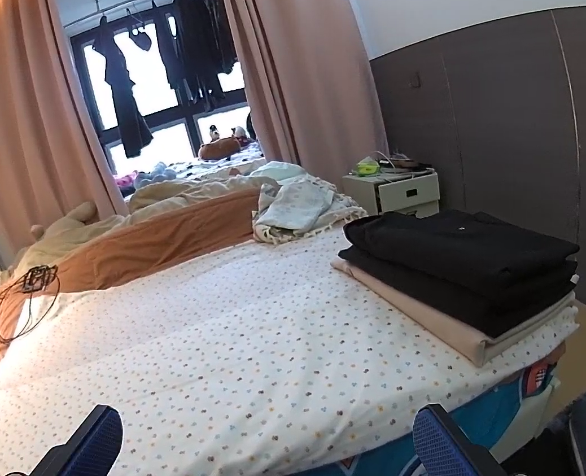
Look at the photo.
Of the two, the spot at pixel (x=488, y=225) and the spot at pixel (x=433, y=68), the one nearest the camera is the spot at pixel (x=488, y=225).
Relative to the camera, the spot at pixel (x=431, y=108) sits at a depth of 5.7 ft.
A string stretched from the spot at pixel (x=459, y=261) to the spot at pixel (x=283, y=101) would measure 5.6 ft.
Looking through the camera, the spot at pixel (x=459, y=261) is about 1.4 ft away.
